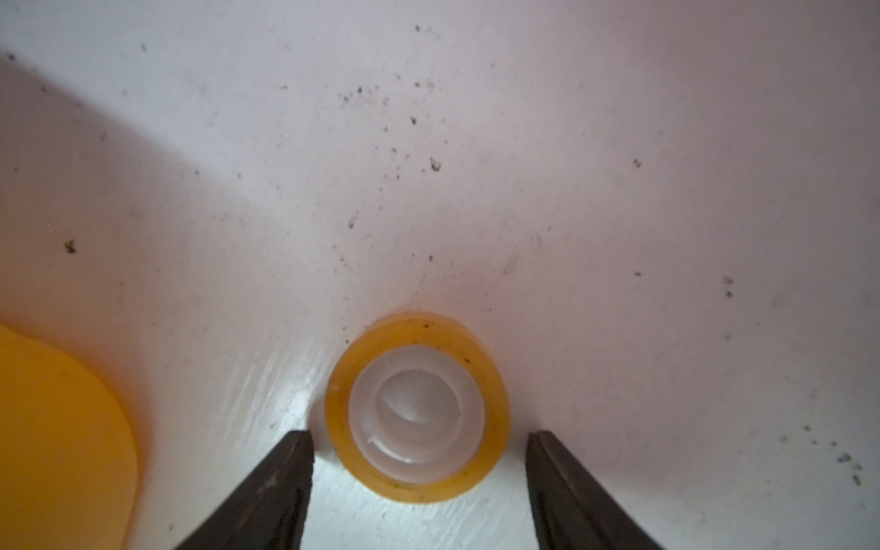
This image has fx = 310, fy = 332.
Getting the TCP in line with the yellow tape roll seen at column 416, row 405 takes 0 centimeters left and 1 centimeter up.
